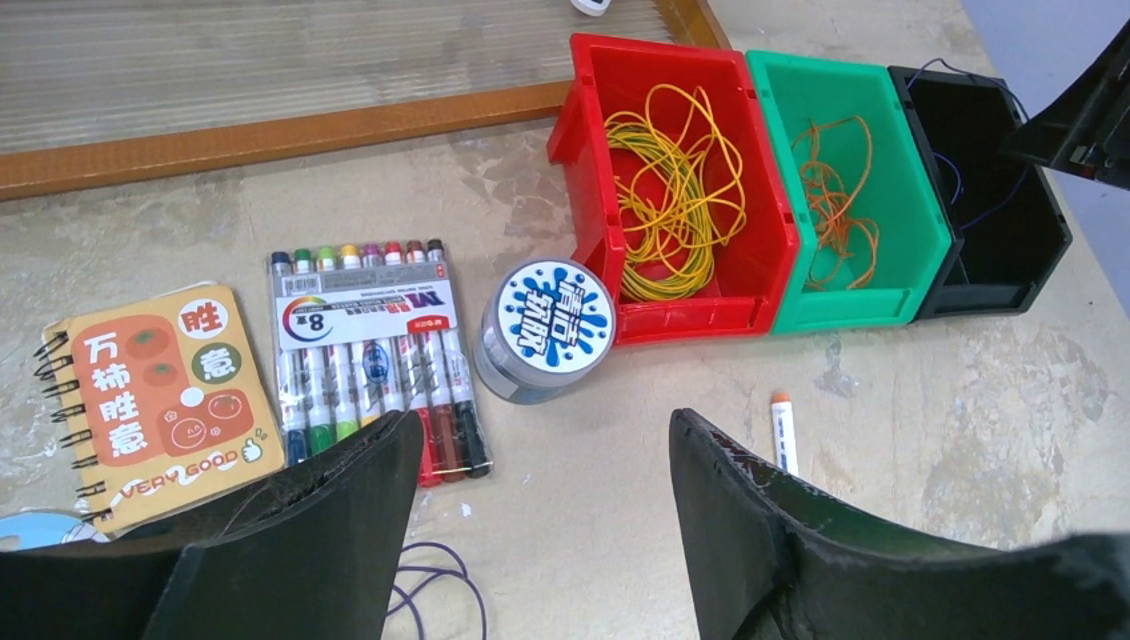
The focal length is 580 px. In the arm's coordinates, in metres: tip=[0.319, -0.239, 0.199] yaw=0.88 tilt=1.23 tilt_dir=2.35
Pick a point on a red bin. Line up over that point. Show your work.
Red bin: pixel (621, 66)
Where the gripper would land: (462, 492)
Gap right in the picture ≈ 0.068 m
Gap up in the picture ≈ 0.247 m
Picture right, in the arm's axes = (cos(yaw), sin(yaw)) = (cos(0.88), sin(0.88)) = (0.637, 0.771)
Picture up, in the arm's axes = (-sin(yaw), cos(yaw)) = (-0.771, 0.637)
Move = gap right * picture right + gap up * picture up = 0.068 * (0.637, 0.771) + 0.247 * (-0.771, 0.637) = (-0.147, 0.210) m
Goal = tip + move = (0.319, -0.239) + (-0.147, 0.210) = (0.172, -0.029) m
Length of the move = sqrt((-0.147)^2 + 0.210^2) = 0.256 m
Lined up already (within 0.02 m)? 0.256 >= 0.02, so no
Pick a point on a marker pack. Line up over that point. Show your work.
Marker pack: pixel (371, 356)
Where the gripper would land: (462, 492)
Gap right in the picture ≈ -0.056 m
Gap up in the picture ≈ 0.066 m
Picture right, in the arm's axes = (cos(yaw), sin(yaw)) = (cos(0.88), sin(0.88)) = (0.637, 0.771)
Picture up, in the arm's axes = (-sin(yaw), cos(yaw)) = (-0.771, 0.637)
Move = gap right * picture right + gap up * picture up = -0.056 * (0.637, 0.771) + 0.066 * (-0.771, 0.637) = (-0.087, -0.001) m
Goal = tip + move = (0.319, -0.239) + (-0.087, -0.001) = (0.232, -0.240) m
Length of the move = sqrt((-0.087)^2 + (-0.001)^2) = 0.087 m
Lined up already (within 0.02 m)? 0.087 >= 0.02, so no
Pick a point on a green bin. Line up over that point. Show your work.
Green bin: pixel (821, 92)
Where the gripper would land: (462, 492)
Gap right in the picture ≈ 0.225 m
Gap up in the picture ≈ 0.277 m
Picture right, in the arm's axes = (cos(yaw), sin(yaw)) = (cos(0.88), sin(0.88)) = (0.637, 0.771)
Picture up, in the arm's axes = (-sin(yaw), cos(yaw)) = (-0.771, 0.637)
Move = gap right * picture right + gap up * picture up = 0.225 * (0.637, 0.771) + 0.277 * (-0.771, 0.637) = (-0.070, 0.350) m
Goal = tip + move = (0.319, -0.239) + (-0.070, 0.350) = (0.249, 0.111) m
Length of the move = sqrt((-0.070)^2 + 0.350^2) = 0.357 m
Lined up already (within 0.02 m)? 0.357 >= 0.02, so no
